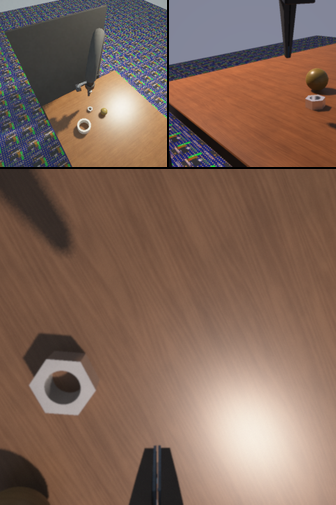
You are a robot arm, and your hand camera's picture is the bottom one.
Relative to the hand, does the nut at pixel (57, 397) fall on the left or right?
Left.
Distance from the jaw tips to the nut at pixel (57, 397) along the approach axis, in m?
0.105 m.
